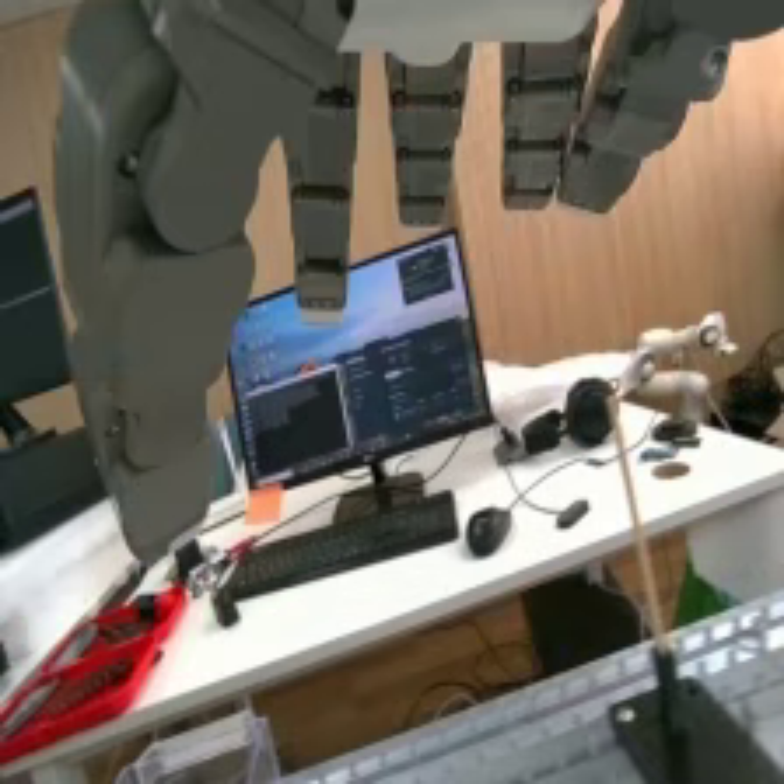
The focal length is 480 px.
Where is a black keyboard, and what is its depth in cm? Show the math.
Pixel: (425, 523)
Endpoints: (230, 581), (452, 515)
Size in the image = √((452 − 230)² + (581 − 515)²) = 232 px
Actual size ≈ 42.2 cm
Depth = focal length × actual size / size in the image = 480 × 42.2 / 232 = 87.3 cm
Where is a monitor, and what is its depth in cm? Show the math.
Pixel: (400, 372)
Endpoints: (235, 407), (474, 328)
Size in the image = √((474 − 235)² + (407 − 328)²) = 252 px
Actual size ≈ 53.7 cm
Depth = focal length × actual size / size in the image = 480 × 53.7 / 252 = 102.3 cm
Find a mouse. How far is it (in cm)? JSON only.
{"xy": [488, 530], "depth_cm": 74.7}
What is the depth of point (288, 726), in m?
1.680
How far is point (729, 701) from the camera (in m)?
0.329
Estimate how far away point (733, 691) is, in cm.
33.5
